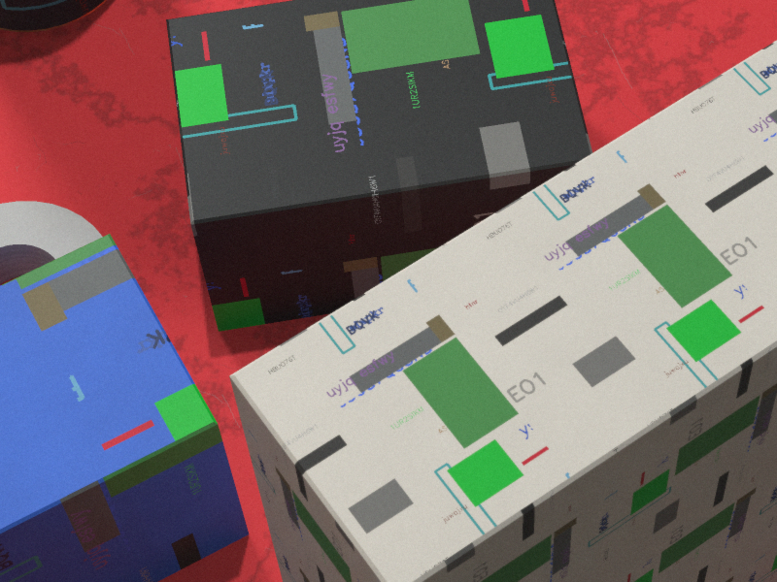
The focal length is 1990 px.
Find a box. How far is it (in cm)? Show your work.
Position in the image: (359, 139)
Edge pixels: (186, 176), (582, 115)
Size in the image = sqrt((582 - 186)^2 + (176 - 115)^2) = 401 px
Real size ≈ 11.8 cm
Distance = focal length * real size / size in the image = 1990 * 11.8 / 401 = 58.6 cm
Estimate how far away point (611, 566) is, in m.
0.441
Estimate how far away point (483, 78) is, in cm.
59.7
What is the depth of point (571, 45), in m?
0.683
